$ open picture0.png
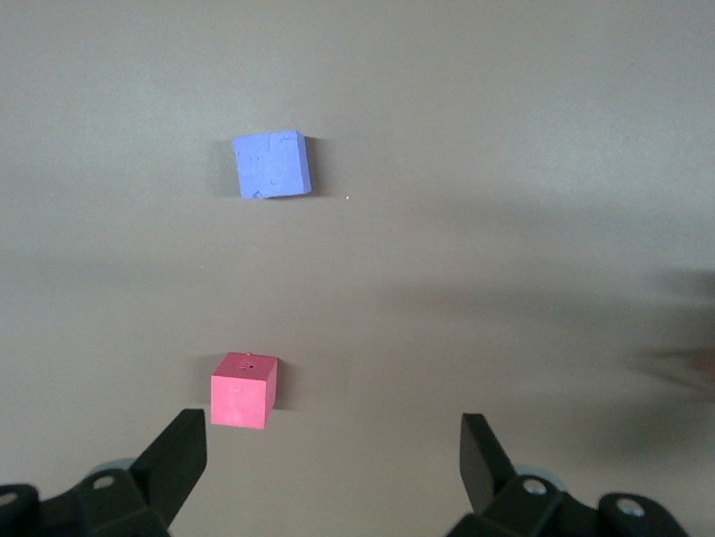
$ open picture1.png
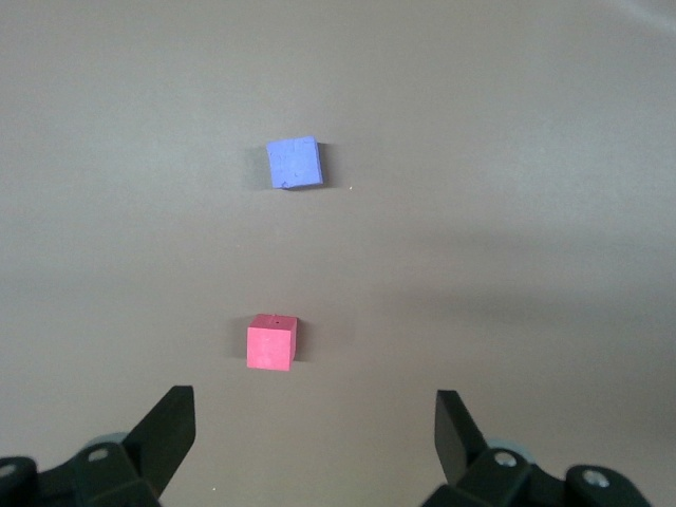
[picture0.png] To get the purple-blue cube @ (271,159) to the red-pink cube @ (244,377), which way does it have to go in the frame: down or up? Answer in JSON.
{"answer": "down"}
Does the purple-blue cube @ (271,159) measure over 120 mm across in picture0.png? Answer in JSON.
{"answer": false}
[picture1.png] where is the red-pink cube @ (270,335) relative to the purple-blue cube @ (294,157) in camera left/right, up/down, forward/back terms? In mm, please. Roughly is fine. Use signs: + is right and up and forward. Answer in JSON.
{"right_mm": -36, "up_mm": -234, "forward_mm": 38}
